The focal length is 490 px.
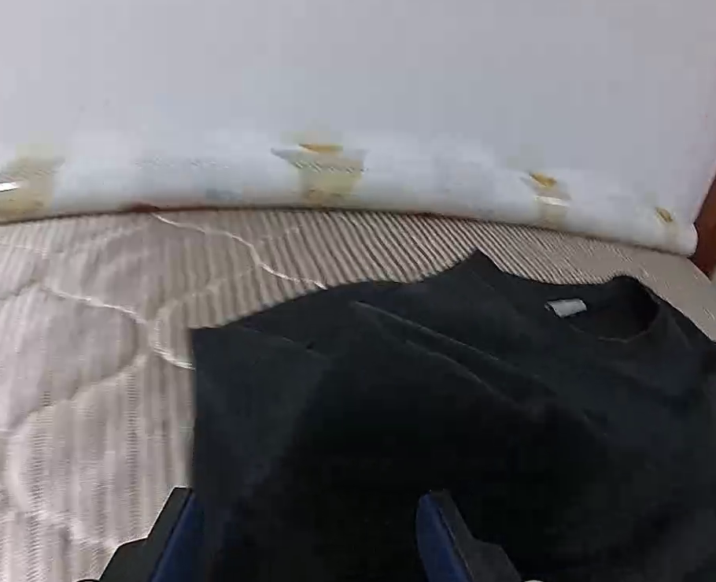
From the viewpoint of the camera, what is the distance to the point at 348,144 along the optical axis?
1.276 ft

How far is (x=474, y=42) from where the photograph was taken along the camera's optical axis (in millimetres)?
364

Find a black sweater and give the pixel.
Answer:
(554,396)

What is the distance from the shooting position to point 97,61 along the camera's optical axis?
0.968 ft

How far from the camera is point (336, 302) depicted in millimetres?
247

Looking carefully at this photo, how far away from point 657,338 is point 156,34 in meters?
0.426

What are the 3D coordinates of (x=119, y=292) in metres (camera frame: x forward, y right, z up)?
(0.262, -0.139, 0.003)

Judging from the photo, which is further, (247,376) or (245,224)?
(245,224)

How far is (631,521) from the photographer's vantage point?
196 mm

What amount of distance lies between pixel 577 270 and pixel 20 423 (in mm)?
446

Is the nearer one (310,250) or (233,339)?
(233,339)

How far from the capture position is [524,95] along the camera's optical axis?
0.409 m

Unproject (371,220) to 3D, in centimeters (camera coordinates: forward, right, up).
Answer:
(40.0, 1.2, 5.8)

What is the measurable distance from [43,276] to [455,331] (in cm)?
25.1

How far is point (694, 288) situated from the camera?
19.64 inches

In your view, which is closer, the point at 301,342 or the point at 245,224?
the point at 301,342

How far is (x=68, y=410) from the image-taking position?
0.190m

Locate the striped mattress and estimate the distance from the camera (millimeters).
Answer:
(27,379), 197 millimeters

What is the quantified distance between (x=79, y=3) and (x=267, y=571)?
37.1cm
